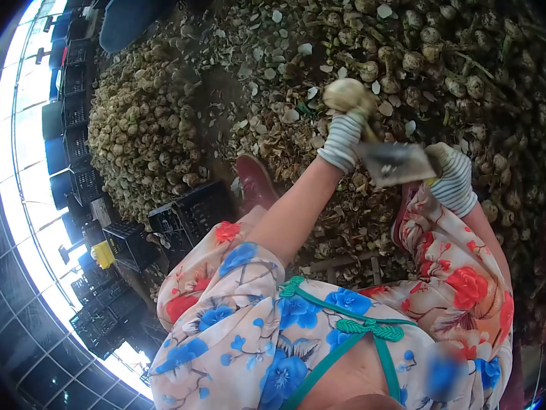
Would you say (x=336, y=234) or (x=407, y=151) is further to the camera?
(x=336, y=234)

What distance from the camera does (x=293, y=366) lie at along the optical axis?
14.5cm

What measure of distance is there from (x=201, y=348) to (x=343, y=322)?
0.450ft

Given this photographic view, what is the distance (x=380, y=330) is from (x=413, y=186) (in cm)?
39.5

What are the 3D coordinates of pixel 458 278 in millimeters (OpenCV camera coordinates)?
(194, 78, 144)

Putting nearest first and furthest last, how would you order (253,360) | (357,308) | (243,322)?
(253,360), (243,322), (357,308)

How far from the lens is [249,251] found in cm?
29.2

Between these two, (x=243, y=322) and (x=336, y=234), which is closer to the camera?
(x=243, y=322)

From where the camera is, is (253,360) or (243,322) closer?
(253,360)

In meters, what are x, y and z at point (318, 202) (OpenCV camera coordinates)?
(0.070, -0.004, 0.316)

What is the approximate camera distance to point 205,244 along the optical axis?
1.493ft

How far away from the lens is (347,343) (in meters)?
0.158

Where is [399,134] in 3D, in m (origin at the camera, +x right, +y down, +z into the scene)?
(0.300, -0.172, 0.417)

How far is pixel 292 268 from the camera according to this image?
2.370ft

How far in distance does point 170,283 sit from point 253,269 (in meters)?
0.198

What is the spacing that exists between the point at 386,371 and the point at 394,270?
1.676ft

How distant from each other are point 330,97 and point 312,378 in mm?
333

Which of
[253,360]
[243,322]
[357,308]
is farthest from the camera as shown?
[357,308]

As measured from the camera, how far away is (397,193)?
1.591 ft

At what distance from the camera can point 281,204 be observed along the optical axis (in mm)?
313

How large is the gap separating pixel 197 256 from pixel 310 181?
0.919ft

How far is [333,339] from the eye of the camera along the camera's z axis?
0.162m

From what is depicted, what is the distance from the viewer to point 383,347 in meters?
0.142
